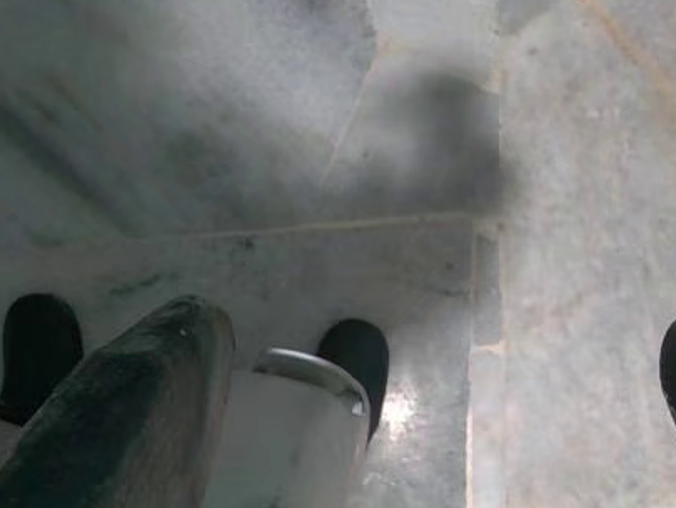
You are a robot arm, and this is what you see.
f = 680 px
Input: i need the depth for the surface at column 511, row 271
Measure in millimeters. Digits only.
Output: 626
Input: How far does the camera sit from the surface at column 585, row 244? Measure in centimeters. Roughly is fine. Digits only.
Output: 63
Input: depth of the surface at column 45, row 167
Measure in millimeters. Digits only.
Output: 653
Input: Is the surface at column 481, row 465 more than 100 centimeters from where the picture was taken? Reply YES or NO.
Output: NO.
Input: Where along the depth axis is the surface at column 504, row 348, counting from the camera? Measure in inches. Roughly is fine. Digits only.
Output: 25
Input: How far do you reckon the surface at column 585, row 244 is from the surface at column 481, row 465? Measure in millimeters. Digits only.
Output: 235
